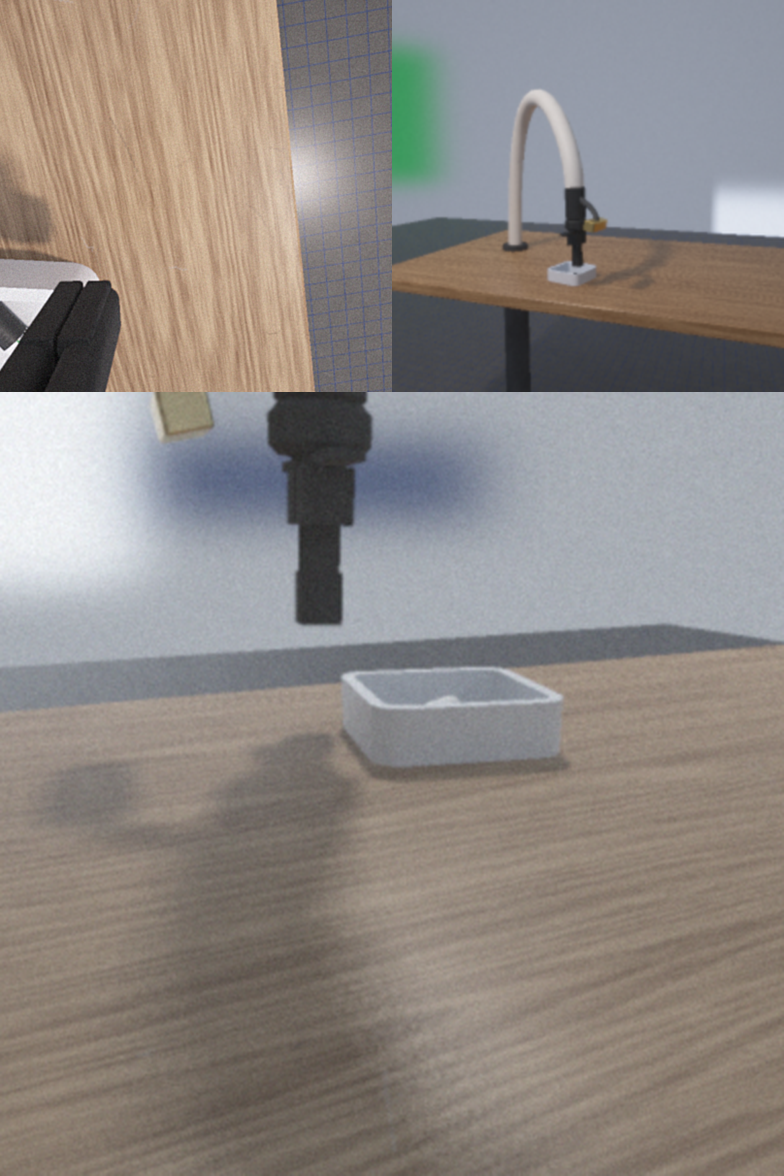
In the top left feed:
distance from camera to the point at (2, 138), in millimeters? 143 mm.
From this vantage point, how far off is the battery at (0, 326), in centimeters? 14.9 cm.
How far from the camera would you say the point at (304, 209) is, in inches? 34.1 in.
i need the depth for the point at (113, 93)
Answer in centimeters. 14.3 cm.
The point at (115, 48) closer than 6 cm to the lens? No.
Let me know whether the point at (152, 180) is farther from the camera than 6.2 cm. Yes.
